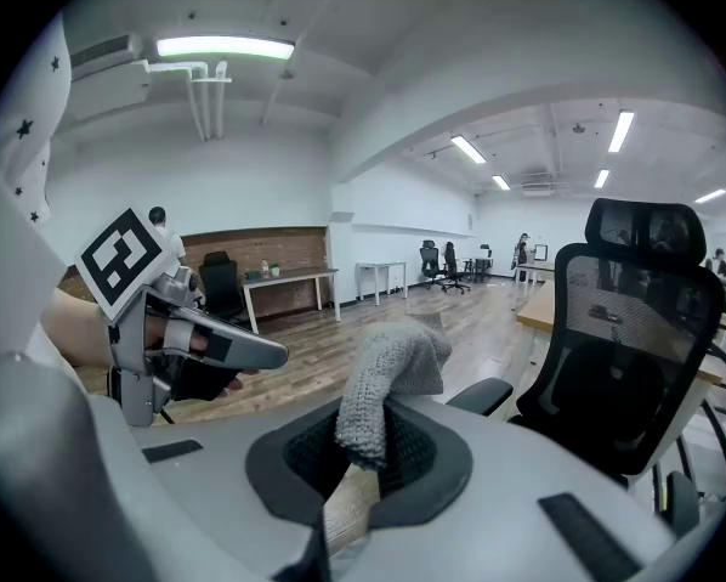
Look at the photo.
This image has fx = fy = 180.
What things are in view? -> Gripper, grey cloth, office chairs, tables, ceiling lights, people
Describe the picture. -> A gripper holds a grey cloth in a white-walled office with a wood-look floor, black chairs, tables and a few people in the background.
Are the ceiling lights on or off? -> On
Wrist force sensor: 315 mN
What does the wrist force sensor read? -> 315 mN
For this image, determine the depth of the cloth near (384, 376). Give it in cm. Roughly is fine. Leave out the unit. -> 9
